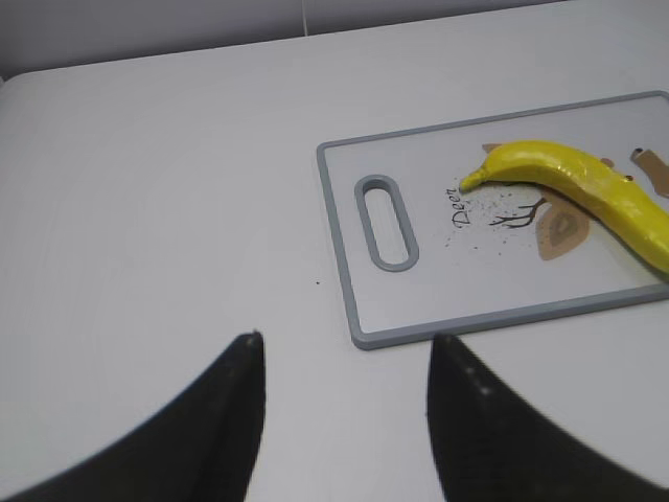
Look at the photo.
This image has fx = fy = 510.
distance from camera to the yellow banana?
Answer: About 40.6 cm
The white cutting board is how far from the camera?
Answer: About 40.3 cm
